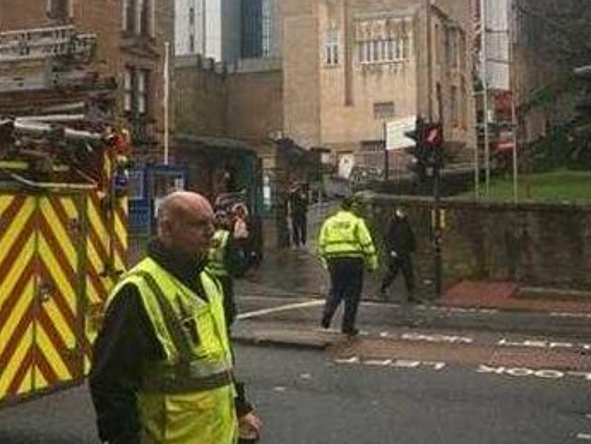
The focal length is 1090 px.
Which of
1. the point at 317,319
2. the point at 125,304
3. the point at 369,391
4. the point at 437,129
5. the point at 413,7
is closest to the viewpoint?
the point at 125,304

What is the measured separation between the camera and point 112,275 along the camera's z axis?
7.70 metres

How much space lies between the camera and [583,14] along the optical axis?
36.0 meters

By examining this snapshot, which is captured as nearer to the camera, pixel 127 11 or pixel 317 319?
pixel 317 319

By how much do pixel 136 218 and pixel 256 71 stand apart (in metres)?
40.3

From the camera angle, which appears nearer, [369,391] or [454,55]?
[369,391]

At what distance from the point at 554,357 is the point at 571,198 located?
730 inches

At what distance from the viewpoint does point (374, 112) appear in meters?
65.7

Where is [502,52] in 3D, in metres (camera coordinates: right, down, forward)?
(13.08, -10.69, 68.57)

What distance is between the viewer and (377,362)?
11.9m

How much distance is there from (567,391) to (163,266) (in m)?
7.08

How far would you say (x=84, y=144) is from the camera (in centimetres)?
747

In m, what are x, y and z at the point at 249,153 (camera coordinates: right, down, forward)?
(-2.19, -3.24, 51.67)

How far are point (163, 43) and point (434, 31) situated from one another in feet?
84.9

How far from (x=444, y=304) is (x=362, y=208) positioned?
6.48m

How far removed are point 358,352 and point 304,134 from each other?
181 feet

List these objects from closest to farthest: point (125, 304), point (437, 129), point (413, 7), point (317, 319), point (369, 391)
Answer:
point (125, 304) → point (369, 391) → point (317, 319) → point (437, 129) → point (413, 7)

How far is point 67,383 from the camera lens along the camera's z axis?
727cm

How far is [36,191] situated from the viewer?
6.94 m

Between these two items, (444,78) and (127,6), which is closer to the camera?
(127,6)

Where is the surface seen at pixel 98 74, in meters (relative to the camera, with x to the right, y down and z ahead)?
(-1.43, -1.07, 7.86)

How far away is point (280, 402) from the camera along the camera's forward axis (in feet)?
31.4

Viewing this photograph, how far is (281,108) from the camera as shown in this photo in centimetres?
7079
